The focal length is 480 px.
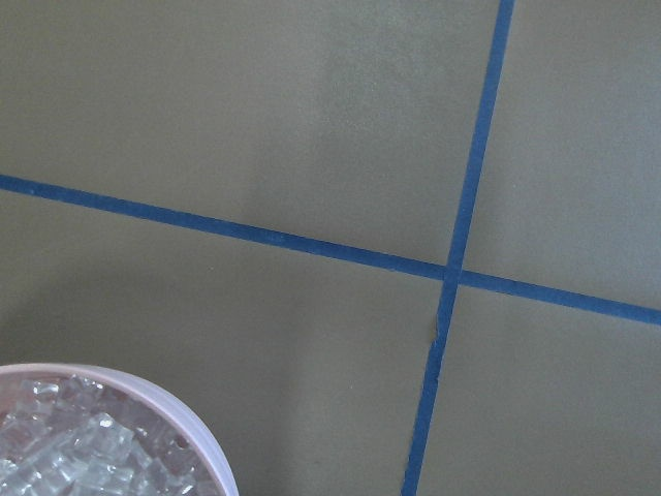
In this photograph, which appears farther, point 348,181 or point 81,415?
point 348,181

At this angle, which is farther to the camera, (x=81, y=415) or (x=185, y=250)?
(x=185, y=250)

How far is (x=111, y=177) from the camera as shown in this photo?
32.6cm

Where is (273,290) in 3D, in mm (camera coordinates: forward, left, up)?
(322, 40, -30)

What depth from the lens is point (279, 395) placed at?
31.9 centimetres

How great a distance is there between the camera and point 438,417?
31.8cm

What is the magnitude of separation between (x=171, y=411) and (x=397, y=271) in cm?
16.6

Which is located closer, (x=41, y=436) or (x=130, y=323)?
(x=41, y=436)

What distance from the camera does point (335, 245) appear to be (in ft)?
1.06

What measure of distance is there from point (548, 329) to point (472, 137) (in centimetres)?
13.9

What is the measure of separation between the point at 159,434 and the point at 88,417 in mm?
42

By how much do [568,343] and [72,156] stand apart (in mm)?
360

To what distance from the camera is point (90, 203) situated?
0.32 metres

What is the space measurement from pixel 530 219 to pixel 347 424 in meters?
0.18

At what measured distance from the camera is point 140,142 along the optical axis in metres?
0.33

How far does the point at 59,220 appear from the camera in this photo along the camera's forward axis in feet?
1.06

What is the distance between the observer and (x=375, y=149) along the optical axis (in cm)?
32.7

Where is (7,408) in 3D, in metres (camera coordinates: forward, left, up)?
(0.268, 0.183, -0.092)

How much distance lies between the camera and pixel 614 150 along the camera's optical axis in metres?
0.33

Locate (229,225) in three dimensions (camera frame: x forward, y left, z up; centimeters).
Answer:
(32.4, 6.9, 1.4)
